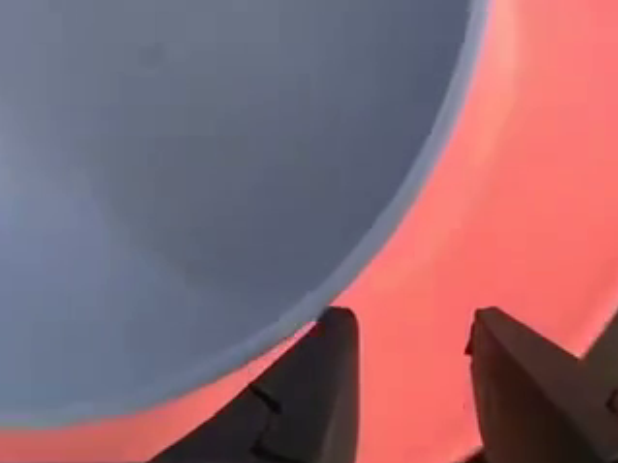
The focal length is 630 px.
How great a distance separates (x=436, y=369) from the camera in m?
0.156

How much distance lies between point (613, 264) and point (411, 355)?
0.177 feet

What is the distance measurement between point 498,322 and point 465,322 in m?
0.060

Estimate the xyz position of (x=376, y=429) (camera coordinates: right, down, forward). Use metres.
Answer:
(0.017, 0.050, 0.158)

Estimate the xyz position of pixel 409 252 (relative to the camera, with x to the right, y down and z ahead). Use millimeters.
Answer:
(27, 6, 164)

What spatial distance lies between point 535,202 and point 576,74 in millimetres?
33

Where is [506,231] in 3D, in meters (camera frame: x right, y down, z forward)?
(0.050, 0.000, 0.155)

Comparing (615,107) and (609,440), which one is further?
(615,107)

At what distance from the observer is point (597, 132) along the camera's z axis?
14.7cm

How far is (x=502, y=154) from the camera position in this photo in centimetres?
15.9

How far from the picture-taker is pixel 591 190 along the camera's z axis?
0.479ft

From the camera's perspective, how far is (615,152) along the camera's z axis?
0.144 m

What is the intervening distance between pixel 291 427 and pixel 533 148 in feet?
0.377

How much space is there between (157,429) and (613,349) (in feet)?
0.403

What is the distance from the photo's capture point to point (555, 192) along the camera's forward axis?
15.1 centimetres

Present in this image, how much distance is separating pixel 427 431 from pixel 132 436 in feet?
0.250

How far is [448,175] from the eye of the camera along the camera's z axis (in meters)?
0.163

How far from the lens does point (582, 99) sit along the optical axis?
15.0 centimetres

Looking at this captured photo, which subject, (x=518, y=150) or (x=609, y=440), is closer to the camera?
(x=609, y=440)

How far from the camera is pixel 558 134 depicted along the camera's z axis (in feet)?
0.499
